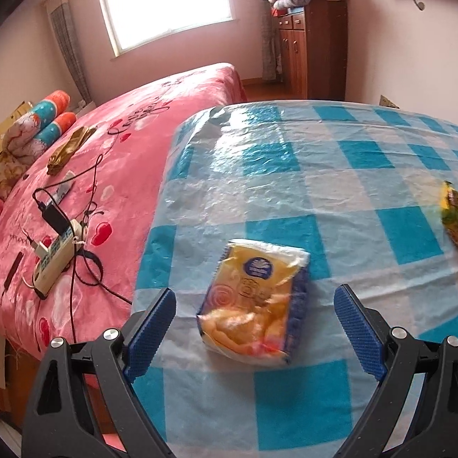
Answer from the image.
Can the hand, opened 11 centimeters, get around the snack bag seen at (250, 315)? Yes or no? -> Yes
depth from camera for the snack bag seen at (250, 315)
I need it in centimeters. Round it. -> Approx. 11 centimeters
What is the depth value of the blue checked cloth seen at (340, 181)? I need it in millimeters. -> Approx. 191 millimeters
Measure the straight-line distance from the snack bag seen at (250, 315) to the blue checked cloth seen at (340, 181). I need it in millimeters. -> Approx. 147 millimeters
